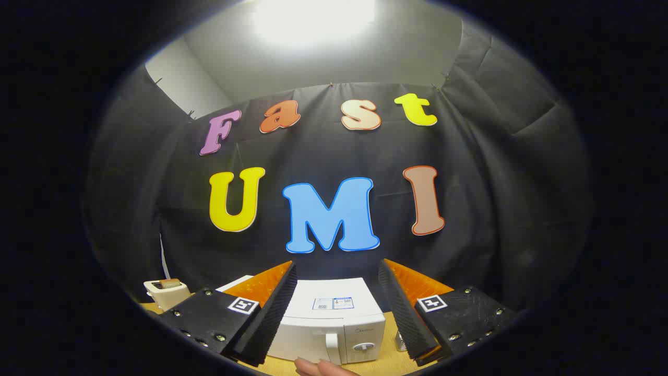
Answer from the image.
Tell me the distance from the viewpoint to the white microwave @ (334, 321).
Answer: Roughly 22.0 cm.
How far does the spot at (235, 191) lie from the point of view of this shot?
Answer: The spot at (235, 191) sits about 61.8 cm away.
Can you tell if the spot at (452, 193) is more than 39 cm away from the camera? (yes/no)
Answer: yes
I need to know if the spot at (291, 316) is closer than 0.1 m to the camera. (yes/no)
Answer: no
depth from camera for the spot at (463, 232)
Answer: I'd say 50.9 cm.
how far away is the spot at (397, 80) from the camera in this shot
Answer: That's 151.3 cm.
